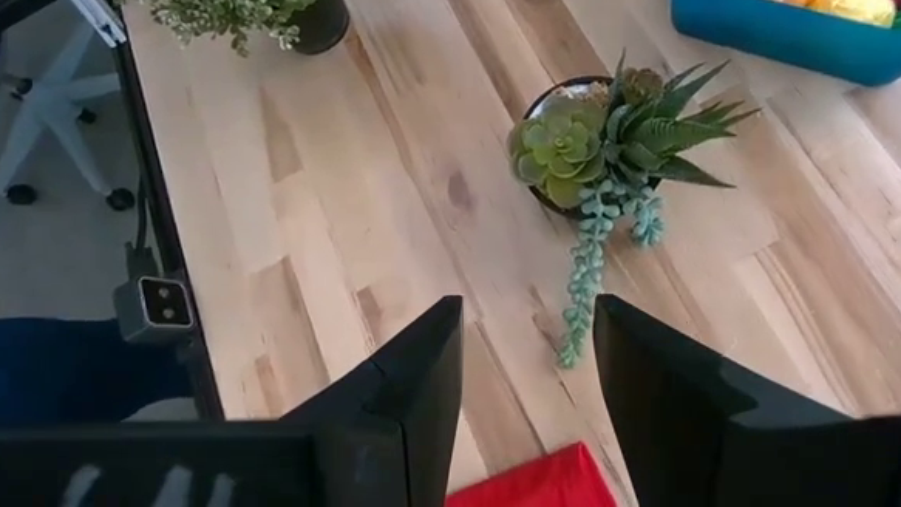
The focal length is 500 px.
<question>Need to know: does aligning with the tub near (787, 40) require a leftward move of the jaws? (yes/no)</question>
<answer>no</answer>
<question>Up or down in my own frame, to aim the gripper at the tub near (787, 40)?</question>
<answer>up</answer>
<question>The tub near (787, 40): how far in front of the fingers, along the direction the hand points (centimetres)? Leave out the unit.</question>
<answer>28.9</answer>
